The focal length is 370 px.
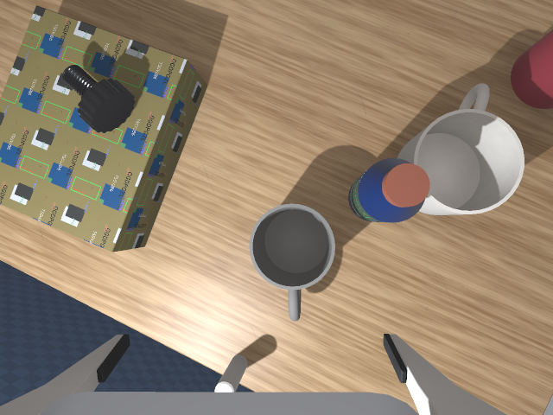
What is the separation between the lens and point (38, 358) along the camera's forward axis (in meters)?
0.609

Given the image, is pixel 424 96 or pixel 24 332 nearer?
pixel 424 96

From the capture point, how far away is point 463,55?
407mm

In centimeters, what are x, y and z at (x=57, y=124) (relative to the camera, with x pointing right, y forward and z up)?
(-21.9, 37.4, 8.2)

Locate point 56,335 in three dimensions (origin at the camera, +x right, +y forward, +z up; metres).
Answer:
(-0.404, 0.689, -0.236)

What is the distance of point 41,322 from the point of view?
70.6 cm

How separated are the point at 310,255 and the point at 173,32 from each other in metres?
0.305

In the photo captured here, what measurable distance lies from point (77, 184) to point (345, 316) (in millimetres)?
309

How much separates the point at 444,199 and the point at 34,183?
0.422 metres

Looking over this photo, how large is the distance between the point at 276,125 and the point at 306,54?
8.8 cm

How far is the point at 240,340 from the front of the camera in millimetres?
422

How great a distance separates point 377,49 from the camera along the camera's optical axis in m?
0.417

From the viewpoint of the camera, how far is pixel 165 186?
0.427 m

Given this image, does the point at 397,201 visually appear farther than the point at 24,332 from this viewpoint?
No

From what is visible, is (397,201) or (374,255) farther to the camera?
(374,255)

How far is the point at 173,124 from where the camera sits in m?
0.388

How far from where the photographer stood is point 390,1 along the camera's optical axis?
1.368ft
